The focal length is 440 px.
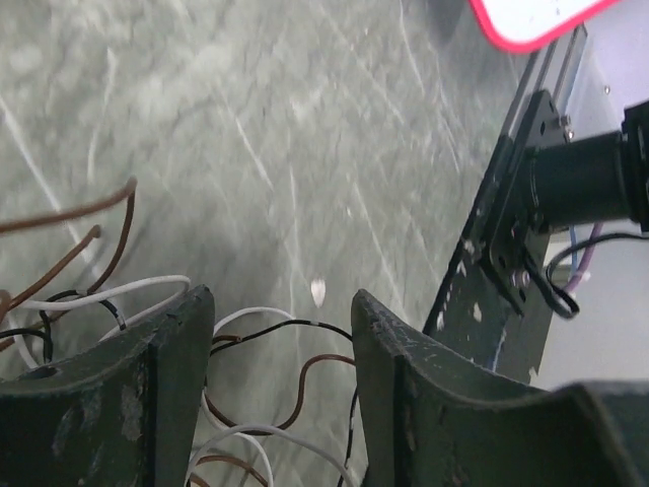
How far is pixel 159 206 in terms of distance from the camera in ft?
0.484

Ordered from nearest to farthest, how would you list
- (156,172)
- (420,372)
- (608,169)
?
(420,372) → (156,172) → (608,169)

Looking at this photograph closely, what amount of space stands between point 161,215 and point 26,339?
5.5 centimetres

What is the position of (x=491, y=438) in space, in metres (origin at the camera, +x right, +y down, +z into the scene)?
(0.018, 0.021, 0.049)

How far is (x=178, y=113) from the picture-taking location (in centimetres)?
15.6

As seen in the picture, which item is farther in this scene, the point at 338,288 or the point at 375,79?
the point at 375,79

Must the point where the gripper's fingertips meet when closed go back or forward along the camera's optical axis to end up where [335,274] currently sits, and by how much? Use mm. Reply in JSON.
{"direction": "forward", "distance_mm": 53}

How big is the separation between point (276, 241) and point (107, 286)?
0.069 m

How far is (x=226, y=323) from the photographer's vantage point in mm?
160

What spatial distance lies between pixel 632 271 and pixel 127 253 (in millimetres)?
599

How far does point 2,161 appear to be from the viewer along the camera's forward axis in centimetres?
11.7

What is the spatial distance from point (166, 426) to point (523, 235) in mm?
291

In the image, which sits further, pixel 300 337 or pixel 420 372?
pixel 300 337

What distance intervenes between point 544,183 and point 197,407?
0.290 m

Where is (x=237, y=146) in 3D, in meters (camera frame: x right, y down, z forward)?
(-0.035, -0.038, 0.172)

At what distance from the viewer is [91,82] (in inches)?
5.35

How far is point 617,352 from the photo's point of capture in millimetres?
470

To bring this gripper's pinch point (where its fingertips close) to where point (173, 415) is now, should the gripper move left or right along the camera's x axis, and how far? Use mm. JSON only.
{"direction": "left", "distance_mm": 21}

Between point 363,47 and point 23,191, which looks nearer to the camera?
point 23,191

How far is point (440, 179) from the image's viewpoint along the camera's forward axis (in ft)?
0.894

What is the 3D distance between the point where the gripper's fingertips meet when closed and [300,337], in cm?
4.1

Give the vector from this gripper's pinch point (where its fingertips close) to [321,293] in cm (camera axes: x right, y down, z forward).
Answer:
(1.4, 0.4, 4.6)

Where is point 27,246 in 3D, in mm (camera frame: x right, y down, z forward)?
(-85, 1, 119)

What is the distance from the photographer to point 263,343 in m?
0.170

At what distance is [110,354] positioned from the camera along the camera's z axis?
0.284 feet

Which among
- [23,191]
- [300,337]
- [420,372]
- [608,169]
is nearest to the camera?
[420,372]

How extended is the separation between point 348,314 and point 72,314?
0.384 ft
